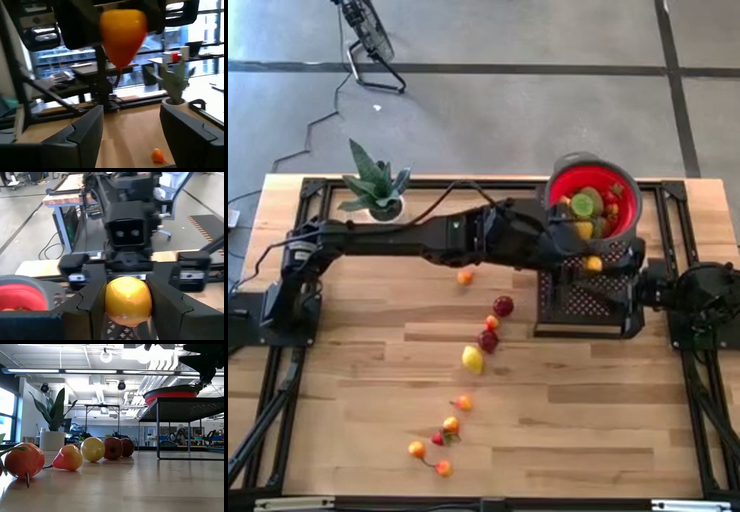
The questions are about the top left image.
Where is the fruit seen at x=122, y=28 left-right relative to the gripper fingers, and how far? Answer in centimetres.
0.9 to the left
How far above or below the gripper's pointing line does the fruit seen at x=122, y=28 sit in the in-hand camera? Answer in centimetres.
5.5 up
